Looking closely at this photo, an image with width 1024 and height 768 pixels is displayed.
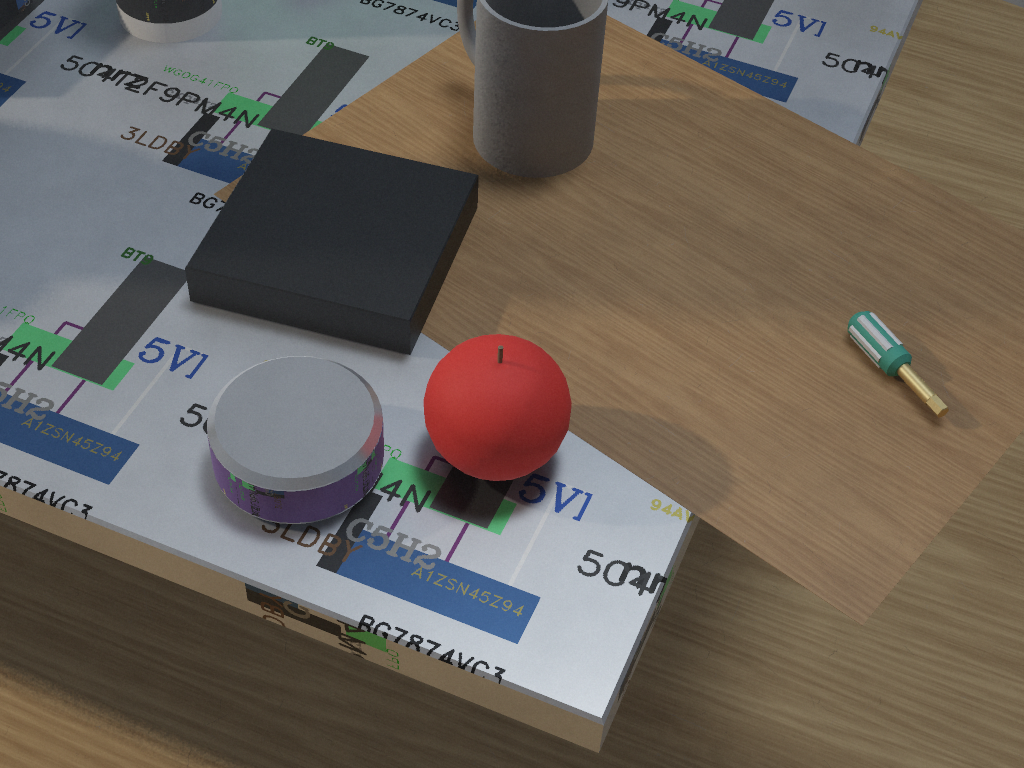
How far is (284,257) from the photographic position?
0.83 meters

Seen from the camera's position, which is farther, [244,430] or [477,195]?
[477,195]

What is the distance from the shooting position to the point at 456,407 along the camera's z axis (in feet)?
2.39

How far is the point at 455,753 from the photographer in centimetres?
133.5

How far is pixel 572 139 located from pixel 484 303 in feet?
0.41

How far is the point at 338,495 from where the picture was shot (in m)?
0.74

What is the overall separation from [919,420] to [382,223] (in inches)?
12.11

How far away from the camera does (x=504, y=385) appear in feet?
2.39

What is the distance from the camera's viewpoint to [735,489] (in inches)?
30.49

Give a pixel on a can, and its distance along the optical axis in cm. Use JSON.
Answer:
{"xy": [296, 439], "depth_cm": 73.9}

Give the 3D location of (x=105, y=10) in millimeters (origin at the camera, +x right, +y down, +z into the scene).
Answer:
(-267, -245, 1015)

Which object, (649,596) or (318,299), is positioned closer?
(649,596)

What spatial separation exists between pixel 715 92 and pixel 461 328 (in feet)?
0.87

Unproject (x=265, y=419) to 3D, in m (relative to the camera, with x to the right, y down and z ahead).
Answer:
(-0.119, 0.017, 0.747)

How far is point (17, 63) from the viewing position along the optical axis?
0.97m

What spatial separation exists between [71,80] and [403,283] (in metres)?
0.29

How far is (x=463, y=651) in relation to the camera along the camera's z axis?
2.319ft

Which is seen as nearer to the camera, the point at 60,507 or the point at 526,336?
the point at 60,507
